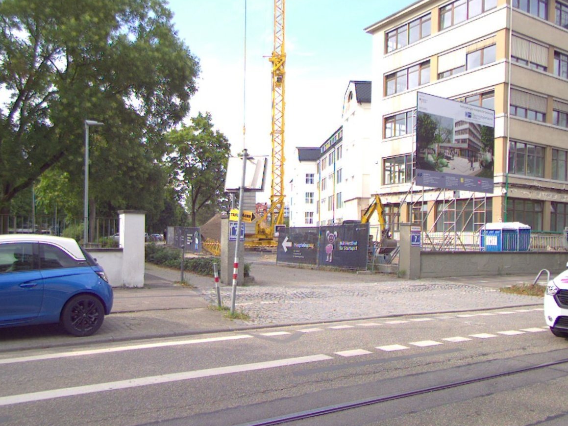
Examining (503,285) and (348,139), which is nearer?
(503,285)

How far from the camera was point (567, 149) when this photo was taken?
44.9 metres

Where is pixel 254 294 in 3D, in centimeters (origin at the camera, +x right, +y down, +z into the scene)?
(-71, 187, 1133)

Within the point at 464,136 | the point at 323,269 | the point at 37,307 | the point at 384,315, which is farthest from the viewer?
the point at 464,136

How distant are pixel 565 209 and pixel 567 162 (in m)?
3.89

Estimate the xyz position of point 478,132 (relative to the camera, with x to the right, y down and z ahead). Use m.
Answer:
(8.22, -3.26, 21.80)

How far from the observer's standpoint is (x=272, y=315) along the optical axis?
30.2 ft

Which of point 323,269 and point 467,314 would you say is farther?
point 323,269

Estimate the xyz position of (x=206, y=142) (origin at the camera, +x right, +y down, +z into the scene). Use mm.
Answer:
(-7052, -6086, 43124)

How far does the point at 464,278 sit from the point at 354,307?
870 cm

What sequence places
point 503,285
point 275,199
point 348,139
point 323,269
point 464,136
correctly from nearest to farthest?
1. point 503,285
2. point 323,269
3. point 464,136
4. point 275,199
5. point 348,139

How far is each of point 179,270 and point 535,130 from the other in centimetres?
3441

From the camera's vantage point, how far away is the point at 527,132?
39634mm

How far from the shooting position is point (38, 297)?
21.6 ft

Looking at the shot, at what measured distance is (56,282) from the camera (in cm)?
677

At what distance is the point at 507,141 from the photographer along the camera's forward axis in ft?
132

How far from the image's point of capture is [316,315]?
9.50m

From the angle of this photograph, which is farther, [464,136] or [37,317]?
[464,136]

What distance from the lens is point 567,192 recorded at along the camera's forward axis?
43088 millimetres

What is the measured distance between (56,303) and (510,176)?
37.6 m

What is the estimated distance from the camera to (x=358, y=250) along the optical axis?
2018 centimetres

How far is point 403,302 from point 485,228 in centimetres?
1376

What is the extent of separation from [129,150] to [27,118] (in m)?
3.76
